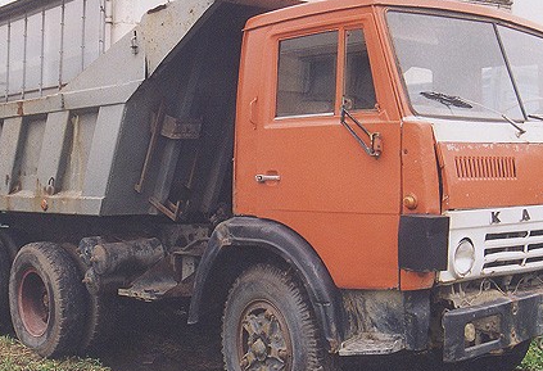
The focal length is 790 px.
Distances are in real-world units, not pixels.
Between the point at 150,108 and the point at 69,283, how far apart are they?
5.44ft

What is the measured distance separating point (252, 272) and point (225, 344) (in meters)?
0.54

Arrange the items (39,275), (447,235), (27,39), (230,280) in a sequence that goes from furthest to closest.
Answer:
(27,39)
(39,275)
(230,280)
(447,235)

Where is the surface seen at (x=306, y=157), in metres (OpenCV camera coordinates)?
(0.20, -0.16, 4.61)

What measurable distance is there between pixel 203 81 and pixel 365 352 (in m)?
2.63

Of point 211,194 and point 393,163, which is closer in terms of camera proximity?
point 393,163

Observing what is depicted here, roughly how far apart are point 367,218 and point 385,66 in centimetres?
84

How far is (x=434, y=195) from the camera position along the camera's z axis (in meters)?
3.99

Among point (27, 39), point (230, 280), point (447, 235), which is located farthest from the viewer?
point (27, 39)

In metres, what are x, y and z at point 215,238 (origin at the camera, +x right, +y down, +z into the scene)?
(-0.36, 0.34, 5.05)

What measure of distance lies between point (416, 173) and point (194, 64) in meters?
2.36

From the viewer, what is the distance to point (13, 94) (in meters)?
19.3

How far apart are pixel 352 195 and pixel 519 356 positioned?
2.24m

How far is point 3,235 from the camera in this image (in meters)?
7.60

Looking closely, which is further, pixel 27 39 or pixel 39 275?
pixel 27 39

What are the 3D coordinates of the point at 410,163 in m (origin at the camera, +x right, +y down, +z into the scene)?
(0.71, -0.11, 4.03)

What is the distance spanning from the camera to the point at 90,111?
6.10 metres

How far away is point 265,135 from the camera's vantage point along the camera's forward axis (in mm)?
4889

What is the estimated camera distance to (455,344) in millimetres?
3984

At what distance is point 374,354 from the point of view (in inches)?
161

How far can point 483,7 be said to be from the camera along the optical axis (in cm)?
488

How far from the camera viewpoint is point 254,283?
4824mm

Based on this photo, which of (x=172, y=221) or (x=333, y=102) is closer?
(x=333, y=102)
